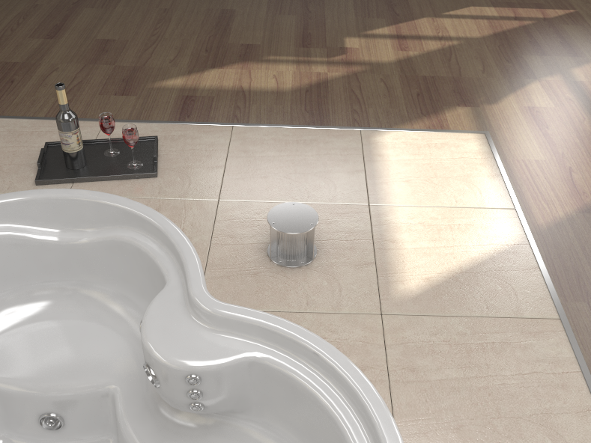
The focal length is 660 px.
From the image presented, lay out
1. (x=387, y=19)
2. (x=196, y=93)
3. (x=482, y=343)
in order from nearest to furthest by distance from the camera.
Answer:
(x=482, y=343) < (x=196, y=93) < (x=387, y=19)

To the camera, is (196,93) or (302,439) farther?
(196,93)

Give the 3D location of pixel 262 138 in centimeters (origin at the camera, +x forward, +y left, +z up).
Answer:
(253, 13, 32)

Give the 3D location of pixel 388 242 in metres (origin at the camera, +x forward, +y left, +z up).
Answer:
(2.05, -0.29, -0.07)

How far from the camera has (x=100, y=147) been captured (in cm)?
243

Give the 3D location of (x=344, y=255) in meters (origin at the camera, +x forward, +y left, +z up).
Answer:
(2.00, -0.15, -0.10)

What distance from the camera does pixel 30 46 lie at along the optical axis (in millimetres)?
3132

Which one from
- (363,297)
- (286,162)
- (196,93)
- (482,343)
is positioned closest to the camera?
(482,343)

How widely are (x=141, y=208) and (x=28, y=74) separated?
119cm

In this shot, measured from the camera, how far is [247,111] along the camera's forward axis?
2.69 m

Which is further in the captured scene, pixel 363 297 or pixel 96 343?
pixel 96 343

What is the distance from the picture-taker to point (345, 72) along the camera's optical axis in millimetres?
2999

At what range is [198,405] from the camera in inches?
71.4

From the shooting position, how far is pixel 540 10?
3.70m

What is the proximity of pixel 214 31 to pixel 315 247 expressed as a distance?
68.6 inches

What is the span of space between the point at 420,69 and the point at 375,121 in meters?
0.56

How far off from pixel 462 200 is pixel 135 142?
1129 millimetres

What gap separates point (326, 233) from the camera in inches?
81.9

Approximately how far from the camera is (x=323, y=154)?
8.03 ft

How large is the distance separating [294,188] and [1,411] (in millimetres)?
1182

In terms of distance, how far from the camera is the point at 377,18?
11.6ft

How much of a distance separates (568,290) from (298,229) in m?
0.80

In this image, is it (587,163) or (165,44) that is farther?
(165,44)
